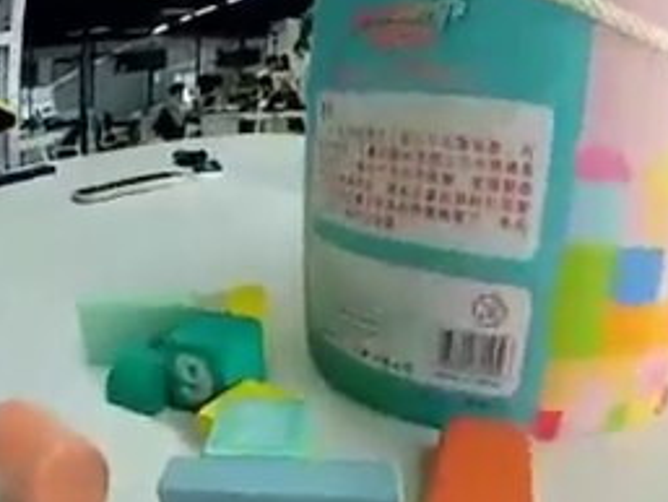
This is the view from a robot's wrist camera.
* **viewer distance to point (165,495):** 12 cm
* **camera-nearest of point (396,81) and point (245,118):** point (396,81)
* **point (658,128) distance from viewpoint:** 14 cm
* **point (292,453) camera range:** 13 cm
